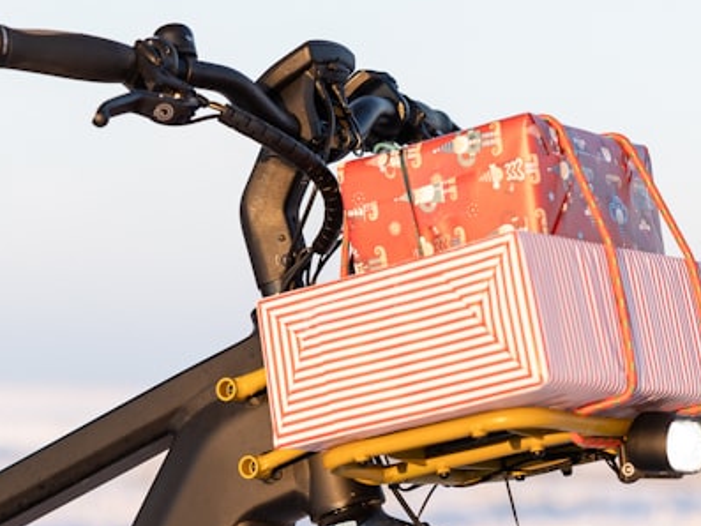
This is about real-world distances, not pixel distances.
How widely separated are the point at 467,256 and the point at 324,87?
415 millimetres

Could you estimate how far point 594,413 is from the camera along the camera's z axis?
219cm

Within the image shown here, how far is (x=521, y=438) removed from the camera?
2.18 metres

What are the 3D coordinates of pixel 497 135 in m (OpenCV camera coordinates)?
(0.16, -0.14, 2.22)

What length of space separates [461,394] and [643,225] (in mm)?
394

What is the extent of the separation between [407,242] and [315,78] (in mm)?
279

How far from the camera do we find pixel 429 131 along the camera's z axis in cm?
257

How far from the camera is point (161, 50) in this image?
7.59ft

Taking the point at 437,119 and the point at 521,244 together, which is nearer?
the point at 521,244

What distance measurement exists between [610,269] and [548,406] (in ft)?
0.58

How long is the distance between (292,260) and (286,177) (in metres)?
0.10

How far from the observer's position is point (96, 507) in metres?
11.4

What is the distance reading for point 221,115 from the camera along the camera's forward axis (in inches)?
90.5

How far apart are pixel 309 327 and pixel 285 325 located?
0.12 feet

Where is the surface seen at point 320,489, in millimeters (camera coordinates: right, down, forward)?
(-36, 272, 2385)

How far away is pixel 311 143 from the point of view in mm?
2422

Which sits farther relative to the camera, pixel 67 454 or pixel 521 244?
pixel 67 454

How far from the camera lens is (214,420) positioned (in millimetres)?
2485

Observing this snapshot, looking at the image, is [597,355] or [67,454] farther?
[67,454]

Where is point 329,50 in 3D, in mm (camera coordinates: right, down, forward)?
(-26, -262, 2472)

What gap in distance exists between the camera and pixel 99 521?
1056 cm
